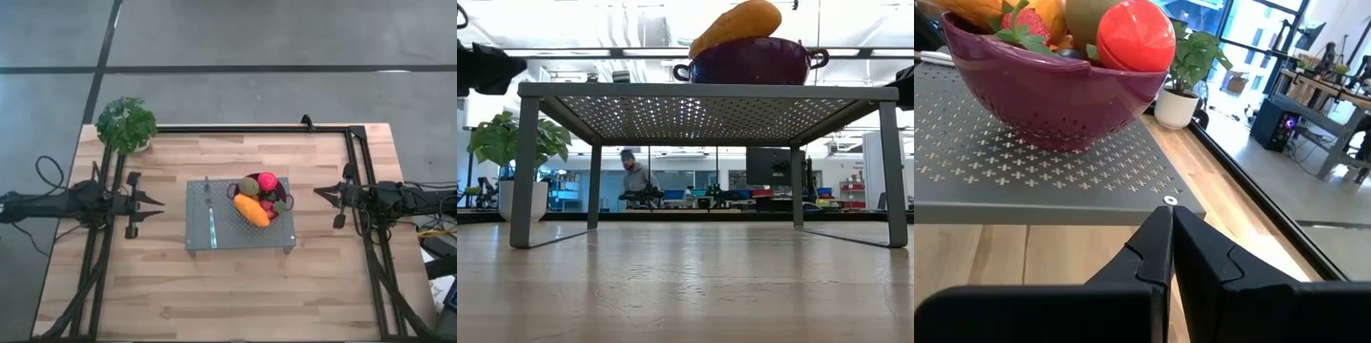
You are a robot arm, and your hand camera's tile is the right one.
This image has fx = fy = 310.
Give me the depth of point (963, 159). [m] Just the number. 0.18
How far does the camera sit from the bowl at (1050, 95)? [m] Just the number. 0.16
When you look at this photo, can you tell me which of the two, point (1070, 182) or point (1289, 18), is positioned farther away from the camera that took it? point (1289, 18)
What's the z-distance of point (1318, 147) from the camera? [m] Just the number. 3.52
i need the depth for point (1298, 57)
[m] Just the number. 3.95
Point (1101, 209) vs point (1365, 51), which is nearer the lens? point (1101, 209)
